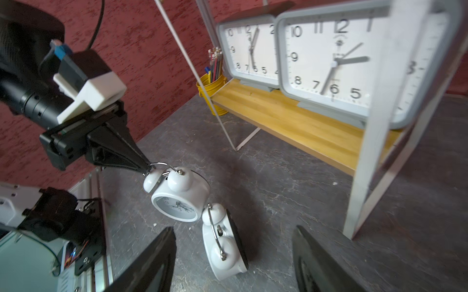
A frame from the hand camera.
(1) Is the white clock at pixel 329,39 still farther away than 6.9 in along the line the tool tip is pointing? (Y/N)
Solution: N
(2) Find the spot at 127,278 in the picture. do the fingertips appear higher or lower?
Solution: Higher.
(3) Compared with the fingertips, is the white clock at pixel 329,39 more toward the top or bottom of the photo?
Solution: Top.
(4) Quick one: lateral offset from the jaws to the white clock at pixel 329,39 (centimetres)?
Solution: 9.7 cm to the right.
